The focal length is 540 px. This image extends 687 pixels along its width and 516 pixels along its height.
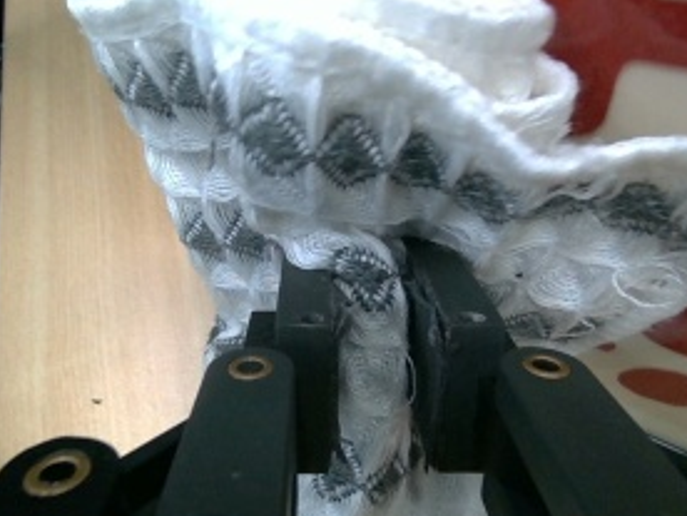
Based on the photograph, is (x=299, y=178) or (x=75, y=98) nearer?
(x=299, y=178)

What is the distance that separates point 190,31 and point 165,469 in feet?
0.208

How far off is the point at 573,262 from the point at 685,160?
0.90 inches

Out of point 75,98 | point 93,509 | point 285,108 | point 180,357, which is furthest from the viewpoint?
point 75,98

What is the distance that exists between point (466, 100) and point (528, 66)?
0.017 metres

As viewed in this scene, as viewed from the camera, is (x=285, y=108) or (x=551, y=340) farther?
(x=551, y=340)

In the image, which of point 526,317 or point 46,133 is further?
point 46,133

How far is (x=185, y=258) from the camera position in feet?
0.610

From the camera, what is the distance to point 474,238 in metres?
0.092

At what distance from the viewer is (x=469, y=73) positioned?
0.277ft

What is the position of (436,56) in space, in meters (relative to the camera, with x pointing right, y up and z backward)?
(0.015, 0.032, -0.085)

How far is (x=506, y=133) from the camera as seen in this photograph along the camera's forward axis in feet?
0.266

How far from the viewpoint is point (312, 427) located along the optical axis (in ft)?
0.259

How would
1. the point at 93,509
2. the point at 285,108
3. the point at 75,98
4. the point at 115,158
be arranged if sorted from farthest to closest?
the point at 75,98
the point at 115,158
the point at 285,108
the point at 93,509

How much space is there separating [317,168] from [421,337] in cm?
3.1

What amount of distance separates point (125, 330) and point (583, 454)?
6.26 inches

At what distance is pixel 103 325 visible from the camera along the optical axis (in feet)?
0.606

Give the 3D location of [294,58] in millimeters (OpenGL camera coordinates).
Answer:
(-7, 28, -76)

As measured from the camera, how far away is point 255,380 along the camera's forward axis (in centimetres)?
6.8

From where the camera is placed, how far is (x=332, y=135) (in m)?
0.082

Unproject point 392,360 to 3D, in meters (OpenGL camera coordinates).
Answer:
(0.008, -0.017, -0.089)

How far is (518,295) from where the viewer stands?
3.92 inches
